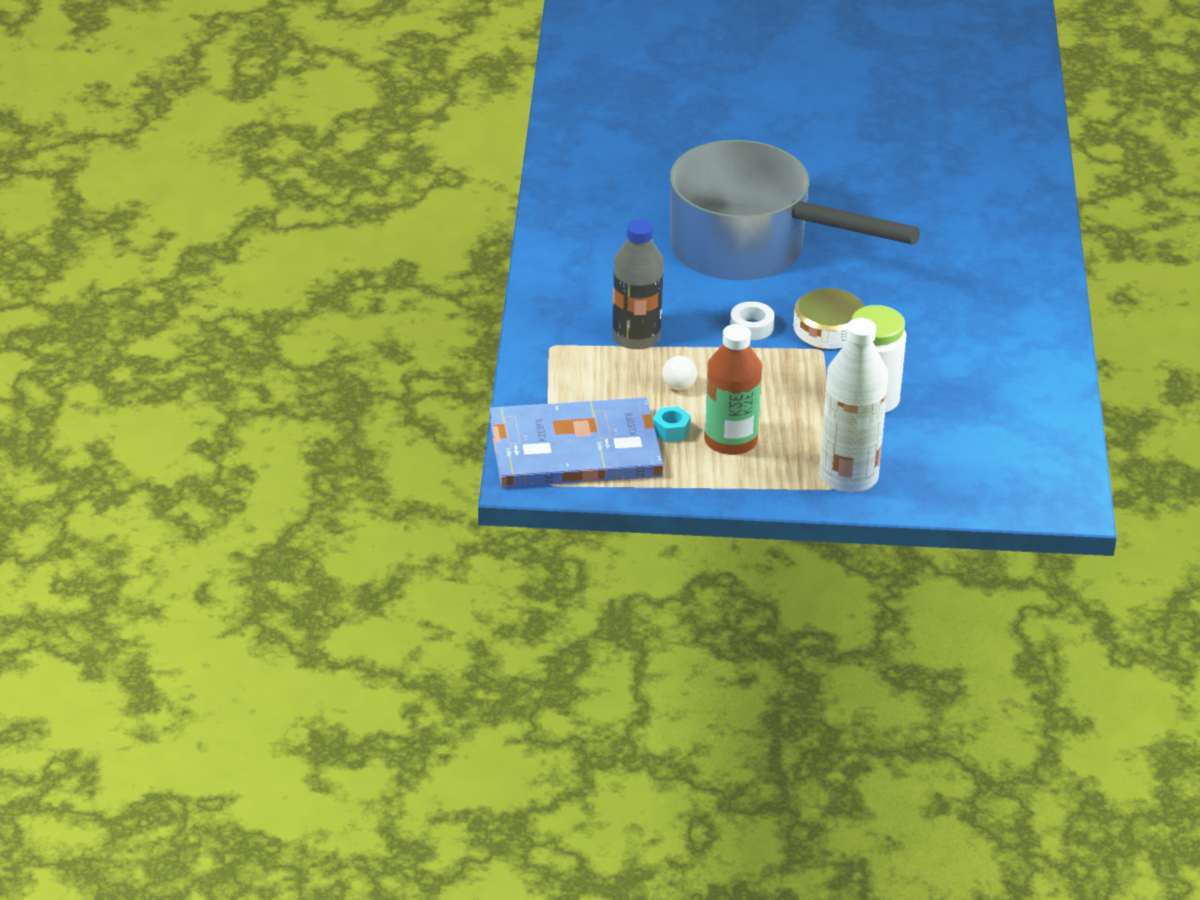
the bottle near 854,412–pixel 843,325 distance: 0.28 meters
the bottle near 854,412 depth: 3.45 meters
pixel 260,184 vs pixel 843,325 nearer camera: Pixel 843,325
the ball near 679,373 depth from viewpoint: 3.63 meters
distance between the ball near 679,373 and pixel 660,277: 0.12 meters
camera range to pixel 752,738: 4.25 meters
